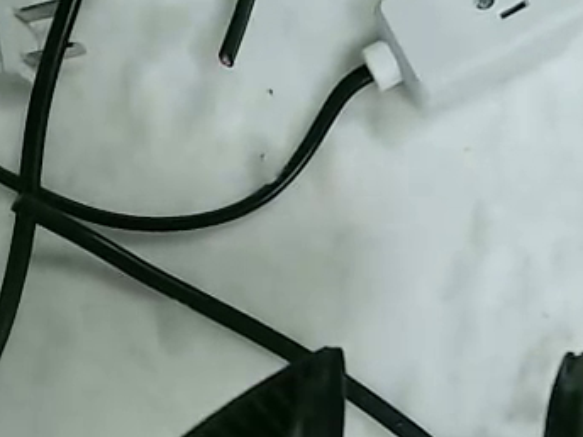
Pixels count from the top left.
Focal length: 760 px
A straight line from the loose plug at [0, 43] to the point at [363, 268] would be 0.110 m long.
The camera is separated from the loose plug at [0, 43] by 0.213 m.
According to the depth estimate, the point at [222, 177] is 0.208 m from the camera.
